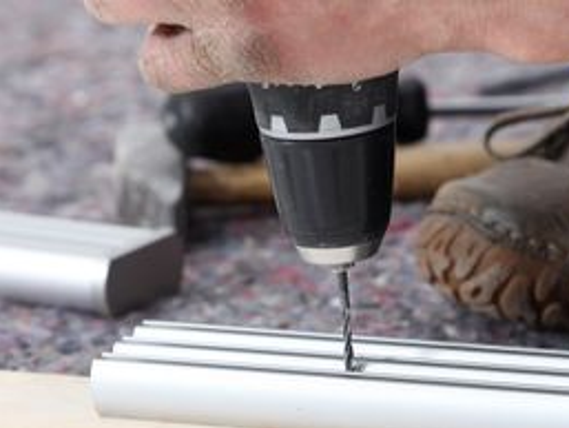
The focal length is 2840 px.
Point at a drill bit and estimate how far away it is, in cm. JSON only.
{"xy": [346, 324], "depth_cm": 89.6}
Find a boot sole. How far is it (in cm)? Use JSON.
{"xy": [521, 282], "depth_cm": 107.8}
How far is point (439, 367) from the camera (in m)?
0.901
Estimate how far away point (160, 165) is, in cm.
125.3
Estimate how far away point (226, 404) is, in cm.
88.2
